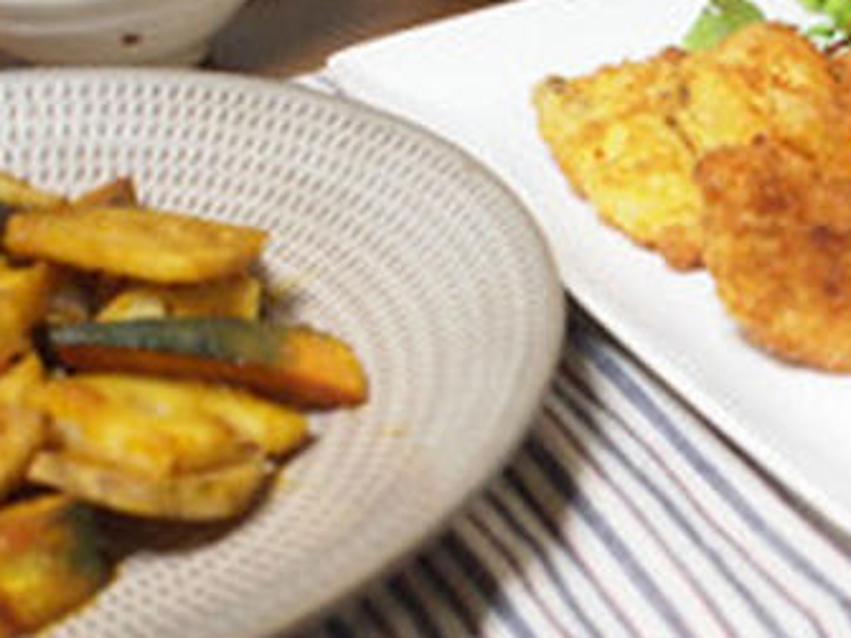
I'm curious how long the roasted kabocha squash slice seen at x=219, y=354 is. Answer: 0.068 meters.
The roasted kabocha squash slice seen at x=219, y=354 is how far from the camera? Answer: 0.603 meters.
